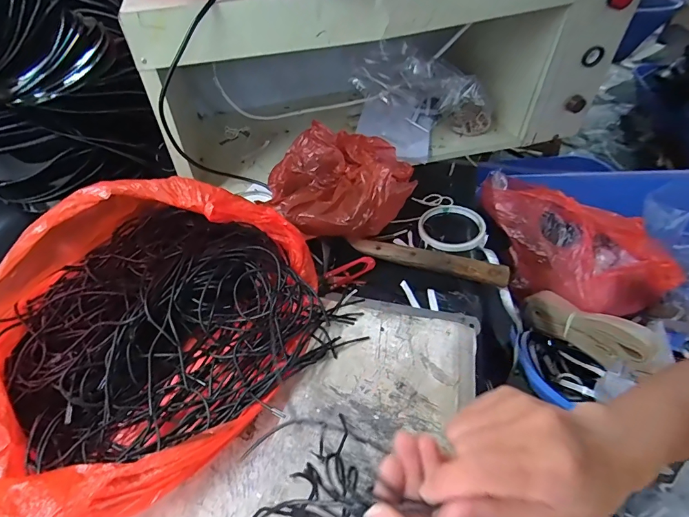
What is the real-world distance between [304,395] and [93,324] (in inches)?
8.52

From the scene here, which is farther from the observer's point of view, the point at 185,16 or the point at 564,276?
the point at 564,276

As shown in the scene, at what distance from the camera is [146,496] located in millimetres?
275

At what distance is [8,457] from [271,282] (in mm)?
268

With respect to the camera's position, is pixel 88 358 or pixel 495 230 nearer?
pixel 88 358

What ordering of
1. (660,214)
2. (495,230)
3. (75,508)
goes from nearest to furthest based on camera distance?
(75,508)
(495,230)
(660,214)

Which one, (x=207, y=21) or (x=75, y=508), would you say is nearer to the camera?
(x=75, y=508)

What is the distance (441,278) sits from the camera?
49.9cm

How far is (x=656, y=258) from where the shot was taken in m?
0.680

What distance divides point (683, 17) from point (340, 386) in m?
2.592

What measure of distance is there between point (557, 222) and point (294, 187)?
0.454 meters

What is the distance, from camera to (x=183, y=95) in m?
0.750

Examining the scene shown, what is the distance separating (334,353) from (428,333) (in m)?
0.101

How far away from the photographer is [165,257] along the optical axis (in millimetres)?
402

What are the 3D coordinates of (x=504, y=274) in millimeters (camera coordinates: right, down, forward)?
(188, 19, 489)

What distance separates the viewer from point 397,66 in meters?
0.639

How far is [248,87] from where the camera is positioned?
78.0 cm

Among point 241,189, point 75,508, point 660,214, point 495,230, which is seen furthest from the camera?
point 660,214

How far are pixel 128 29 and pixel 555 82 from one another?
62.3 centimetres

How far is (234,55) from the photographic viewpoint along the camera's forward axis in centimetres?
47.1

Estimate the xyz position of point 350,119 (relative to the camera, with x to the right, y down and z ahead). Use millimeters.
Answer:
(9, -271, 770)

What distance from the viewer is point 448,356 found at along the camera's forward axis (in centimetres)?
40.1

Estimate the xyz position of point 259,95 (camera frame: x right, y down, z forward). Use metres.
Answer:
(-0.176, -0.335, 0.795)
